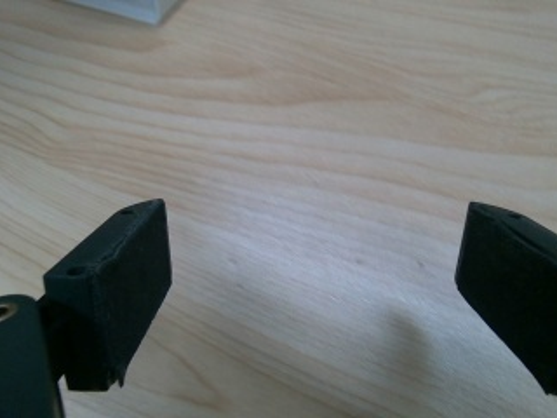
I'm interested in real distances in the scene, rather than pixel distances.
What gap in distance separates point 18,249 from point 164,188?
0.175 feet

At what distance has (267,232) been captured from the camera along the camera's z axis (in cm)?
13.3

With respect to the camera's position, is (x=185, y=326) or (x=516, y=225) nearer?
(x=516, y=225)

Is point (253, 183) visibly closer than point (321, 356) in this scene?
No

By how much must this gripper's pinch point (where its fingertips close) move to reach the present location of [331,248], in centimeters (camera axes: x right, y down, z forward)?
(0.8, 0.7, 1.7)

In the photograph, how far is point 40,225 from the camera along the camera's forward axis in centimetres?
13.5

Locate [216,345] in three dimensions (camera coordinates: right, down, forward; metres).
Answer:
(-0.019, 0.041, 0.113)

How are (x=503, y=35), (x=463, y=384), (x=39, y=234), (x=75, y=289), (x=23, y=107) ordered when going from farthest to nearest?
(x=503, y=35) → (x=23, y=107) → (x=39, y=234) → (x=463, y=384) → (x=75, y=289)

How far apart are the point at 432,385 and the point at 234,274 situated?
0.222ft

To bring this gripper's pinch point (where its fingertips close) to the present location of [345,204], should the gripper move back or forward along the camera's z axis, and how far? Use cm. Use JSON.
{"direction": "forward", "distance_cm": 2.6}

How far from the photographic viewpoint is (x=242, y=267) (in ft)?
0.414

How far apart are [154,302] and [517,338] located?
7.9 centimetres

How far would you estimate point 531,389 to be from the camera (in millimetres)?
106

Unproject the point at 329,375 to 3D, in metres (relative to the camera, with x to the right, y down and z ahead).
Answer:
(0.015, 0.048, 0.109)

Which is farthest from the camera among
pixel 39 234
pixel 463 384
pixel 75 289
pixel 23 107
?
pixel 23 107

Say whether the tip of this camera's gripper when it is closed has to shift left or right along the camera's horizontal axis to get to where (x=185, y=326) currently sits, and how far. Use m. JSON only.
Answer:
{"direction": "left", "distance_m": 0.038}

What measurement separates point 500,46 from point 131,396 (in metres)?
0.216

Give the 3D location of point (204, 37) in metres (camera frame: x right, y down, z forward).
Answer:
(-0.037, -0.086, 0.189)

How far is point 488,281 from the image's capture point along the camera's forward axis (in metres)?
0.084

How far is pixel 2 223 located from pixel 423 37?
0.662ft

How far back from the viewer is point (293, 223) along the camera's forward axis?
5.29 inches

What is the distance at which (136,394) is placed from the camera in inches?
4.21

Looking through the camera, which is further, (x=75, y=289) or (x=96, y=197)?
(x=96, y=197)

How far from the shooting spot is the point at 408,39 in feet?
0.615

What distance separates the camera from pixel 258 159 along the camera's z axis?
5.88 inches

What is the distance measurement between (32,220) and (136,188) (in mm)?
38

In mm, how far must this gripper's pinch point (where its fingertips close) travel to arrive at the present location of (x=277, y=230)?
23
